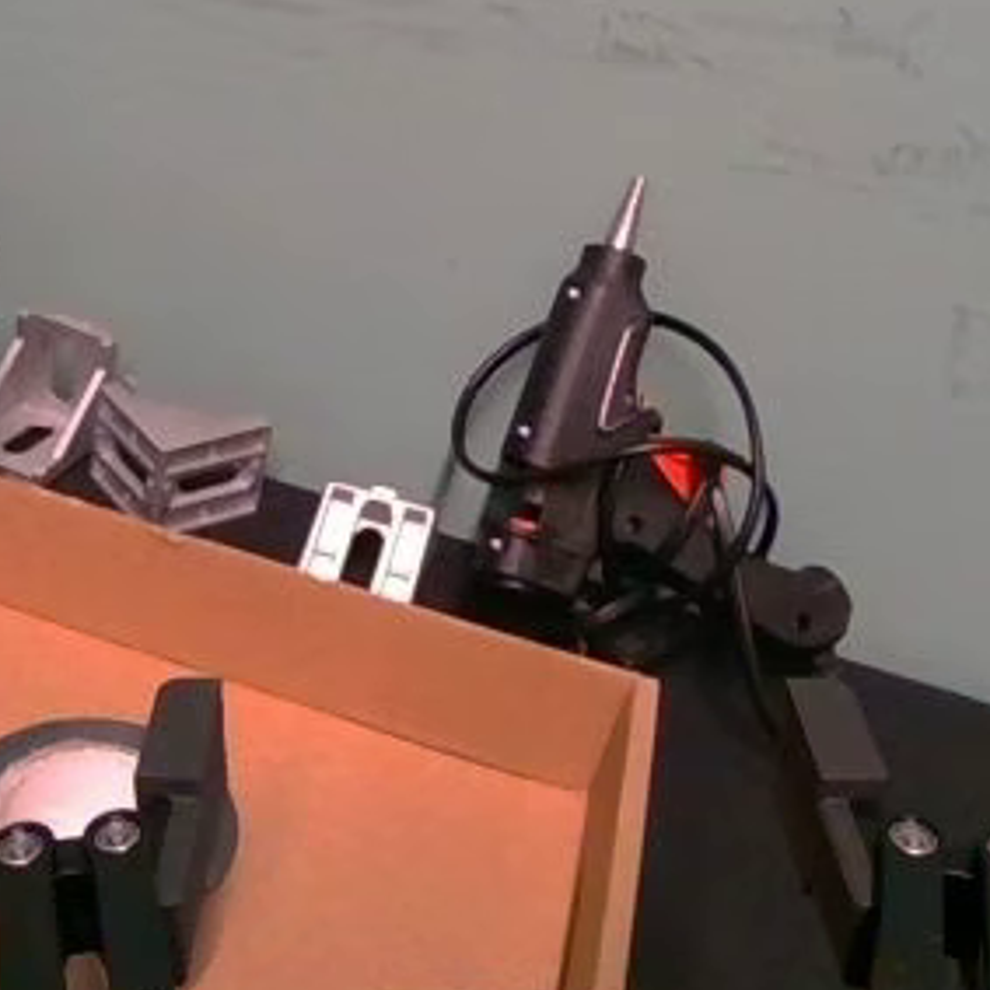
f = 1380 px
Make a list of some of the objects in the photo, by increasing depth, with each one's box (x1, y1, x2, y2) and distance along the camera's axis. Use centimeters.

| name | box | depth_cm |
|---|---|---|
| silver metal bracket | [91, 378, 269, 532] | 40.9 |
| silver metal bracket | [301, 483, 434, 602] | 41.0 |

